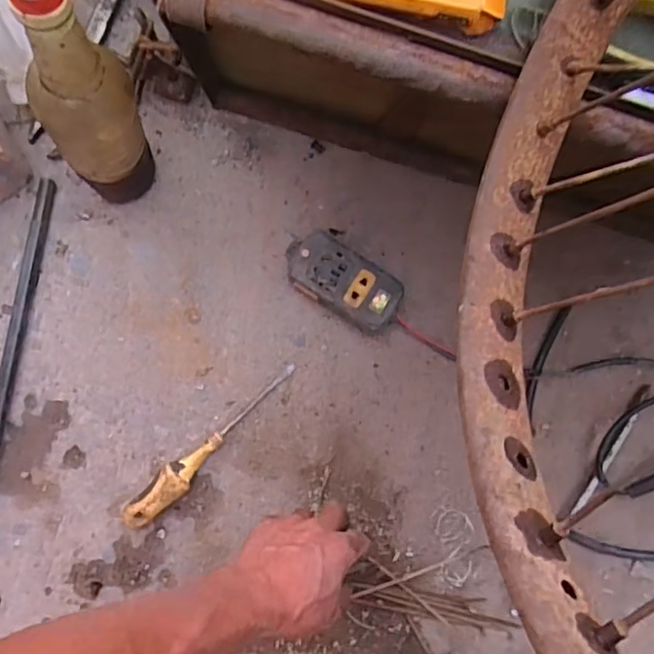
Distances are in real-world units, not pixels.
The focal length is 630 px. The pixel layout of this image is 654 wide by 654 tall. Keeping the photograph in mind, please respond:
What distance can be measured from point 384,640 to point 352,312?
13.08 inches

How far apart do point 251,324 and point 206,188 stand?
14.9 centimetres

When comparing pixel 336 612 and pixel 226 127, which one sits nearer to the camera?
pixel 336 612

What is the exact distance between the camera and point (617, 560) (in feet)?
2.17

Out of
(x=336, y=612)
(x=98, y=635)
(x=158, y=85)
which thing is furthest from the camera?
(x=158, y=85)

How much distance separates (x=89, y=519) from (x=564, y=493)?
0.48 metres

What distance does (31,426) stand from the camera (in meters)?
0.61

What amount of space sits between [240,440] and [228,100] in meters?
0.34

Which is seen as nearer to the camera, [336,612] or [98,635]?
[98,635]

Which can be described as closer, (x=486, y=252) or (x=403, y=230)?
(x=486, y=252)

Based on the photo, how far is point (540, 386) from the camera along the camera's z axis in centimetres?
66.4

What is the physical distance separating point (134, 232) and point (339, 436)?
0.29 meters

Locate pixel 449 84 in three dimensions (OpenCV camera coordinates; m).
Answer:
(0.073, -0.145, 0.375)

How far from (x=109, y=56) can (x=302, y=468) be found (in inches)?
16.06

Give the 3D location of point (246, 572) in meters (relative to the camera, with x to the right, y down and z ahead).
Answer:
(-0.059, 0.181, 0.461)

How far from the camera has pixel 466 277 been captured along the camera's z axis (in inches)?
13.00

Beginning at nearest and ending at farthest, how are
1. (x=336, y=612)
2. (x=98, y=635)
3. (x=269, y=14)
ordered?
(x=98, y=635), (x=269, y=14), (x=336, y=612)

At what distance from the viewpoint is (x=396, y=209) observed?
0.67 meters

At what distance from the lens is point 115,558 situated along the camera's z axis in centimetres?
61.1

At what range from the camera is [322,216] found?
25.87 inches

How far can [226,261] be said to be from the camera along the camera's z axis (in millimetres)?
642

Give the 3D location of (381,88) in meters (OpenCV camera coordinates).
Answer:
(0.045, -0.197, 0.517)

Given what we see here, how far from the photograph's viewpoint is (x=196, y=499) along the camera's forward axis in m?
0.62
